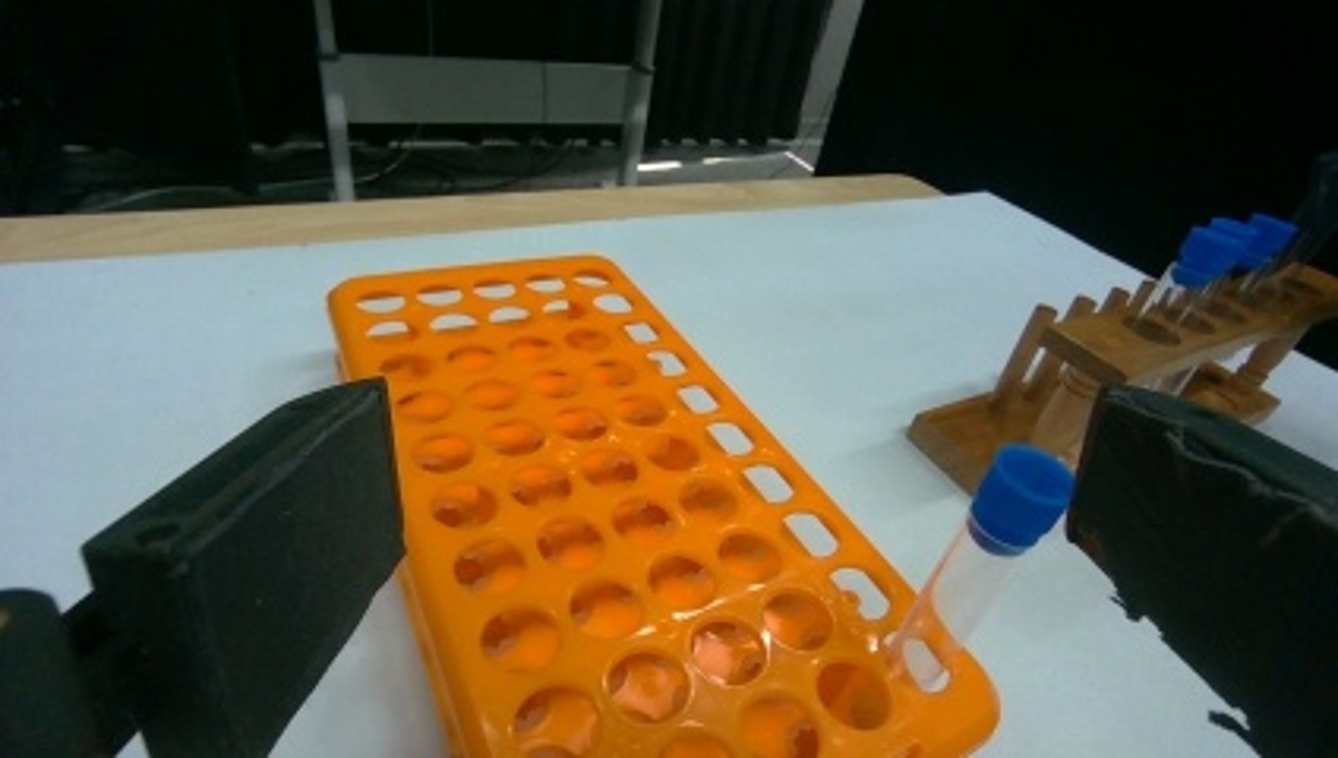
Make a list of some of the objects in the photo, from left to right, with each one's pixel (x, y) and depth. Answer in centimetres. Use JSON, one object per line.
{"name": "orange test tube rack", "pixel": [610, 551], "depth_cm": 18.6}
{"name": "test tube with blue cap", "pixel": [1024, 491], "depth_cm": 13.2}
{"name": "wooden test tube rack", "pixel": [1052, 374], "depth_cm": 33.4}
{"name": "test tube with blue cap", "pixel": [1203, 257], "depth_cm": 25.3}
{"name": "test tube with blue cap", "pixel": [1210, 301], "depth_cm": 30.9}
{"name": "test tube with blue cap", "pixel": [1273, 235], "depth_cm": 28.0}

